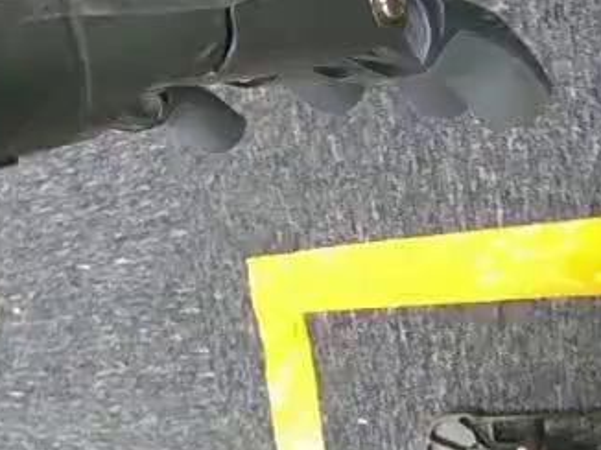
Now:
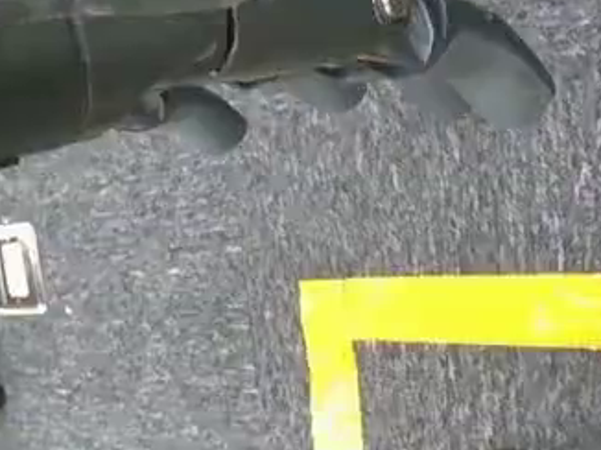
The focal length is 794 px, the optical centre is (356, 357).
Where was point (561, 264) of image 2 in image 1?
[500, 218]
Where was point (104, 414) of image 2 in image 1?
[60, 412]
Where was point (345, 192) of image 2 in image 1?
[285, 166]
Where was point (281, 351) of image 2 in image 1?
[233, 331]
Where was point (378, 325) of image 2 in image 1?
[327, 295]
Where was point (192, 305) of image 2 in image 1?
[142, 293]
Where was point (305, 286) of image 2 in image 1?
[252, 264]
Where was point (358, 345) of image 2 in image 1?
[309, 318]
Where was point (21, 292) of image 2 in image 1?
out of view
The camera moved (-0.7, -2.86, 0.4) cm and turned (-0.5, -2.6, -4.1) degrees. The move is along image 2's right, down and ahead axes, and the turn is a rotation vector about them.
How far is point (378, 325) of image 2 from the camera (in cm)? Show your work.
Same point in image 1: (327, 295)
Lens distortion: small
With the camera's turn undone = (327, 295) rotated by (0.5, 2.6, 4.1) degrees = (368, 287)
Shift in y = 287 - 325 = -38 px
Pixels from centre = 287 - 357 = -70 px
Depth = (focal length · move down - pixels from centre · move ahead) / shift = (794 · (-2.86) - (-70) · 0.4) / (-38) = (-2270.84 - (-28)) / (-38) = -2242.84 / (-38) = 59.0 cm
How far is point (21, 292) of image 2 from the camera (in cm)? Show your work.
Same point in image 1: out of view, so can't triangulate
Depth by eye ≈ 79.6 cm
